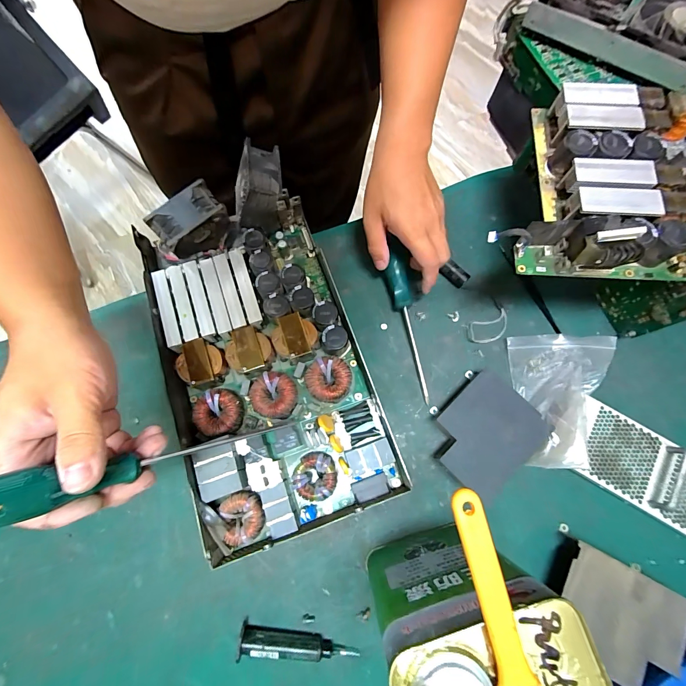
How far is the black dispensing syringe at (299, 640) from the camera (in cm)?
32.3
